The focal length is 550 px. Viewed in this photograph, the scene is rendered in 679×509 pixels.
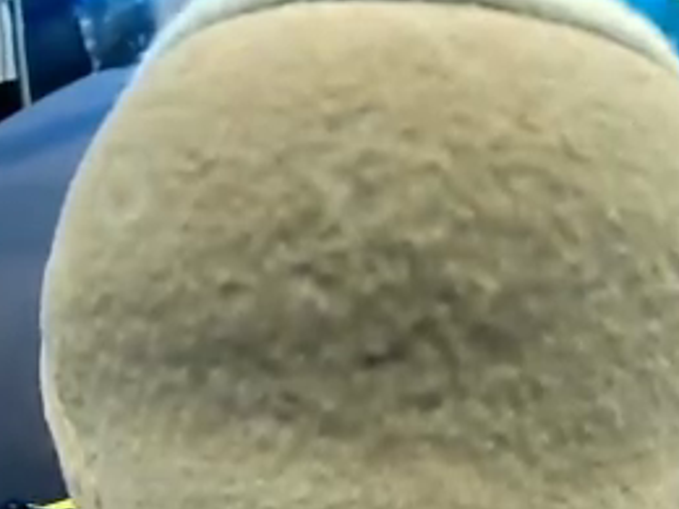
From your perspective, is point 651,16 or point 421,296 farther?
point 651,16

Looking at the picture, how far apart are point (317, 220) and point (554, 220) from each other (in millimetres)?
20

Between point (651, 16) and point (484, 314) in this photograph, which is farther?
point (651, 16)

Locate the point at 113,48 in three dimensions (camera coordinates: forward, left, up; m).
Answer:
(2.007, 0.928, 0.845)

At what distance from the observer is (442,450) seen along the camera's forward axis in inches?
1.80

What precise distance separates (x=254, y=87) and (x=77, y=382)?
0.035m

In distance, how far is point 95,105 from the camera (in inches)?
23.48

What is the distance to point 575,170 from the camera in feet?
0.142

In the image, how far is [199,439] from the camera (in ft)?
0.160

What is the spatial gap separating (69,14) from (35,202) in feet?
6.490

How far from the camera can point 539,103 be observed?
0.044m

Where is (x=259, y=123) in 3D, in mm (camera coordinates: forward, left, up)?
(46, 7, 11)

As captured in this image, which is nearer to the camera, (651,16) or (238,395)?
(238,395)

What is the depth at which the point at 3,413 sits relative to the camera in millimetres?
158

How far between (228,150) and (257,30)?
12 mm

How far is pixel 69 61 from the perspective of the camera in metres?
1.918

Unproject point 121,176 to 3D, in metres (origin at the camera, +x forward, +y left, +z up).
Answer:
(0.049, 0.021, 0.008)

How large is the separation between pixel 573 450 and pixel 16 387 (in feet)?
0.619

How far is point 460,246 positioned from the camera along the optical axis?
0.044m

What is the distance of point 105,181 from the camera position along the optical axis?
5.0cm
